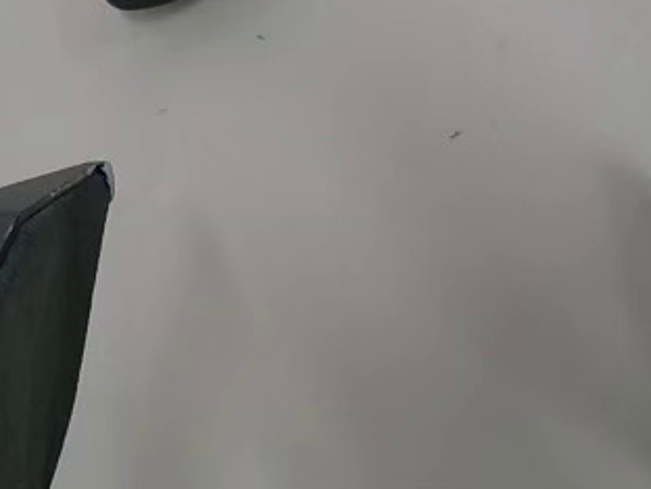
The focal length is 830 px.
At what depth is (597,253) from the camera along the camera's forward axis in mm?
113

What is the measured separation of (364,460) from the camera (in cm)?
11.4

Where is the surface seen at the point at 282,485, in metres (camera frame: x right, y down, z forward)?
(-0.006, 0.032, 0.116)

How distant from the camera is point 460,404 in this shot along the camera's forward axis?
0.11 meters

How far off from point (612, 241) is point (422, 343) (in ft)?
0.10

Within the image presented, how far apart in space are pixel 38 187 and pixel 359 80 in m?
0.06

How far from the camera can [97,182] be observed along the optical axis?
9.9cm

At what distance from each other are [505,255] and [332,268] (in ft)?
0.08

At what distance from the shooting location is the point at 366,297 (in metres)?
0.12

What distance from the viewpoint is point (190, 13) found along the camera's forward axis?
0.510 ft

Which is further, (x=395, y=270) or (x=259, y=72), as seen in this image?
(x=259, y=72)

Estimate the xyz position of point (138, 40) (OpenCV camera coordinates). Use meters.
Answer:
(-0.036, -0.039, 0.157)

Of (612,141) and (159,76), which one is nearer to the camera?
(612,141)

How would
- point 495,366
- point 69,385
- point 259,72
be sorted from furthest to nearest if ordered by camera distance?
point 259,72
point 495,366
point 69,385

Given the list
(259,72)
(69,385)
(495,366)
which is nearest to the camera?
(69,385)

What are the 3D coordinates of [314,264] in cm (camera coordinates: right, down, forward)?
(-0.2, 0.3, 12.5)

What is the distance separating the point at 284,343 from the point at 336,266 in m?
0.01

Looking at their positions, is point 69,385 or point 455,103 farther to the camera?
point 455,103

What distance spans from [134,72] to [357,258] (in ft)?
0.20

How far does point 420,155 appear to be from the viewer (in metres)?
0.13

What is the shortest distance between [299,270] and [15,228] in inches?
2.24

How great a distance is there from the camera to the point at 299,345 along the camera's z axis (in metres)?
0.12

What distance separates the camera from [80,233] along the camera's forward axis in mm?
93
